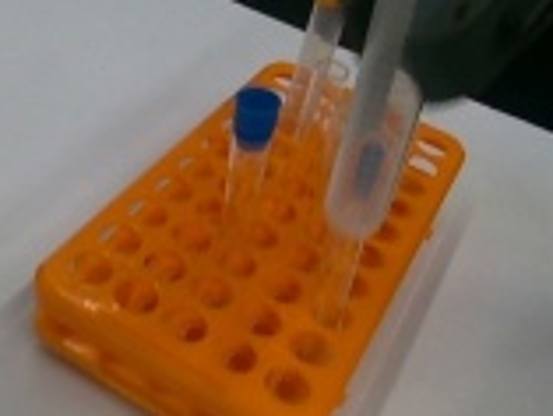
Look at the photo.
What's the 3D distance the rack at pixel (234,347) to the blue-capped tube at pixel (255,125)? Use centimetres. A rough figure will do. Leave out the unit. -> 9
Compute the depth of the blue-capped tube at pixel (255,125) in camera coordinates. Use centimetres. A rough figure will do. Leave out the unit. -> 27
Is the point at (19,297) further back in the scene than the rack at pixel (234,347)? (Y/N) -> Y
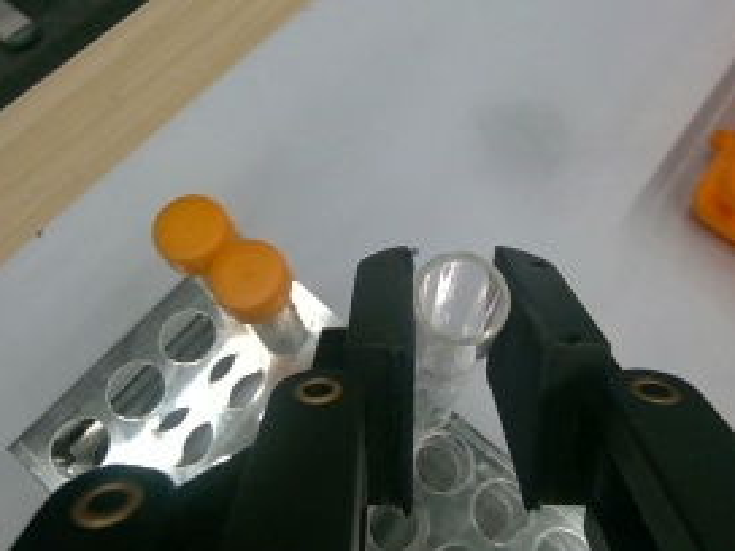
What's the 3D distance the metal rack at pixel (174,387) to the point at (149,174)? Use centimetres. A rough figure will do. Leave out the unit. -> 15
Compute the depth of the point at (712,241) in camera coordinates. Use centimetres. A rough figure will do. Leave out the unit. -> 30
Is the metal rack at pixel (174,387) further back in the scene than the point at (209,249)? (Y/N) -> Y
